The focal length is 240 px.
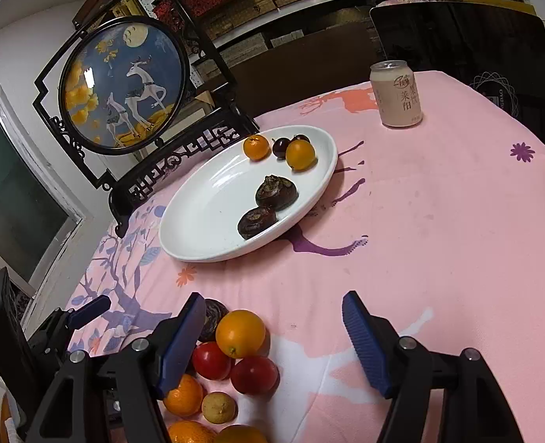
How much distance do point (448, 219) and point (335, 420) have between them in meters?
0.17

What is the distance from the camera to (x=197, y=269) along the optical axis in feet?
0.86

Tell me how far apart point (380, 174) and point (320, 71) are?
91.2 cm

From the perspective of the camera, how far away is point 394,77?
0.774 feet

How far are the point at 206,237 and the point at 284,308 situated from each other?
0.491 feet

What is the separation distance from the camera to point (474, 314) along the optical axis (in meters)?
0.10

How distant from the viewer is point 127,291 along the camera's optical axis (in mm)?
300

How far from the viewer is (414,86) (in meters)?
0.24

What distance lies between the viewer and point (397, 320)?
13.4 cm

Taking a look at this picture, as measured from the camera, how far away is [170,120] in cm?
43.2

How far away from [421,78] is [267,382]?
0.57 metres

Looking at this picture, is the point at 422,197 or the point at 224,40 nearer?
the point at 422,197

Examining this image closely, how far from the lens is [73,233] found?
3.402ft

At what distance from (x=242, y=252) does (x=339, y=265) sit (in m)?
0.09

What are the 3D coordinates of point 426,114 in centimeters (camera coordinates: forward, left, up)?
(27.7, -22.4, 16.0)

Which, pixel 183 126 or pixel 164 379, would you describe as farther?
pixel 183 126

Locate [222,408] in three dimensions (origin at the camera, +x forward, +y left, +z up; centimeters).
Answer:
(12.5, 3.4, -12.5)

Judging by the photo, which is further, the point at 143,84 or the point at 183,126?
the point at 183,126

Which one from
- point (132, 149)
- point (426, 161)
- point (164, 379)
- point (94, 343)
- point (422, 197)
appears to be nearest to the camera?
point (164, 379)

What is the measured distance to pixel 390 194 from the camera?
0.21 m

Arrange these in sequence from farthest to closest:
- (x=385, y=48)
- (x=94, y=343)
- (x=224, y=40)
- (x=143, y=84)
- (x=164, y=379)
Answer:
(x=224, y=40) → (x=385, y=48) → (x=143, y=84) → (x=94, y=343) → (x=164, y=379)

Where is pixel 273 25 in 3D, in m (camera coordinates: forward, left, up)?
(0.851, 0.001, 0.912)

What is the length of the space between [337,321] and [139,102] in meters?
0.50
